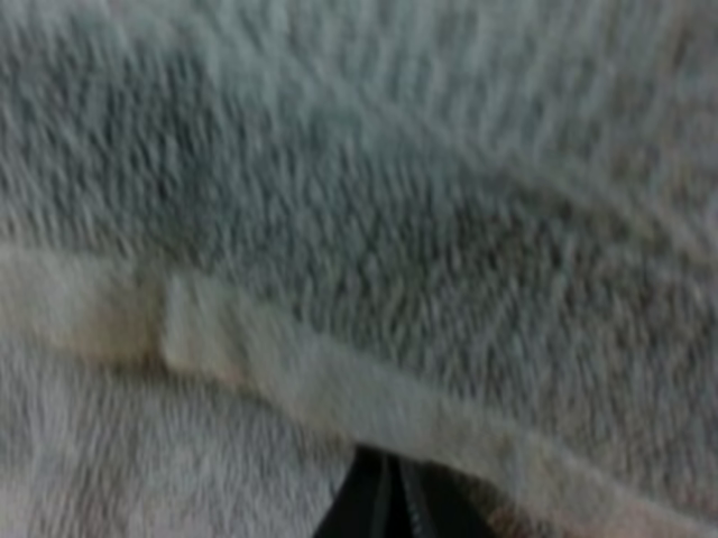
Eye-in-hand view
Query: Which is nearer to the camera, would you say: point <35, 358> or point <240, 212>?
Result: point <240, 212>
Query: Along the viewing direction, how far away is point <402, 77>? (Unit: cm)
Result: 10.5
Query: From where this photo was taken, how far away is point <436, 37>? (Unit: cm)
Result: 10.3
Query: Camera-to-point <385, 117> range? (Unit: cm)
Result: 10.7
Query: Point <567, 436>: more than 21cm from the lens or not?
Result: no
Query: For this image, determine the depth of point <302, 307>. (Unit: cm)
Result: 12.0
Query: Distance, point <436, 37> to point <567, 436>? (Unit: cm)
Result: 6.9
